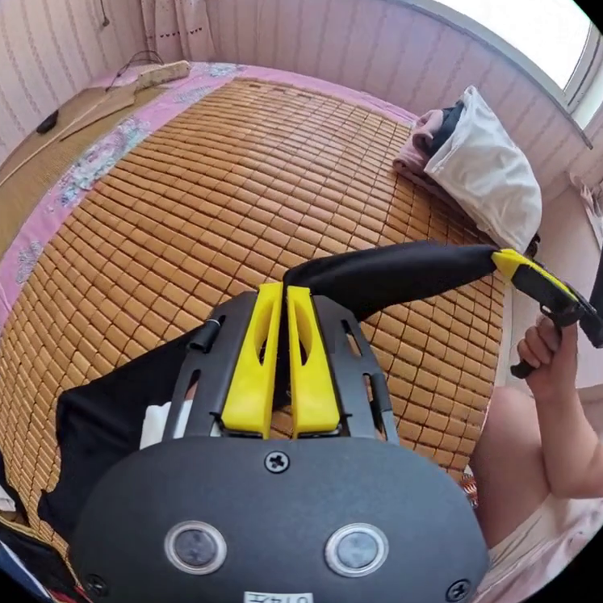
Let me know the depth of point (358, 245). Measure in mm.

405 millimeters, roughly.

Estimate how far point (180, 240) lies from point (391, 328) in the physical scene. Measure in mm.

~394 millimeters

Point (339, 230) to point (100, 416), how far in mm?

Somewhere around 514 millimeters.

Is point (180, 240) farther from the camera than point (100, 416)? Return a boolean.

true

